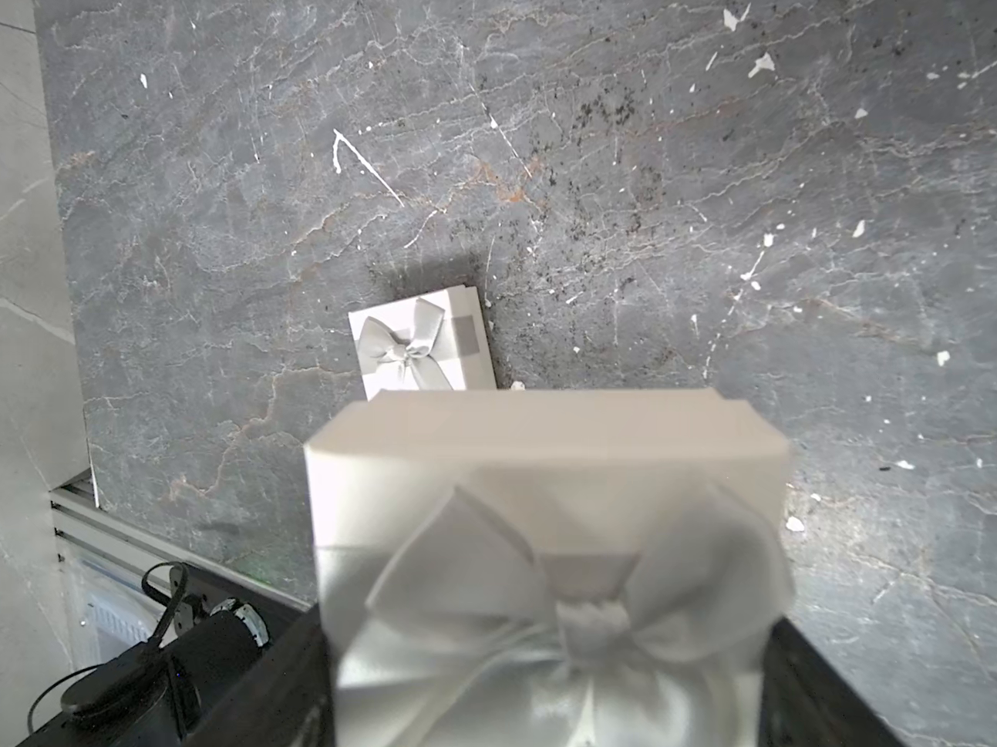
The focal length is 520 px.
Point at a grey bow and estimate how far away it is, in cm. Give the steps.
Position in the image: (661, 734)
Edge pixels: (353, 639), (765, 639)
Apparent span = 765 − 353 = 412 px
Actual span ≈ 6.4 cm
Depth = focal length × actual span / apparent span = 520 × 6.4 / 412 = 8.1 cm
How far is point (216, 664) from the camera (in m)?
0.396
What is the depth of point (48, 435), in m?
0.555
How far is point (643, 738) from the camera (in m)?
0.080
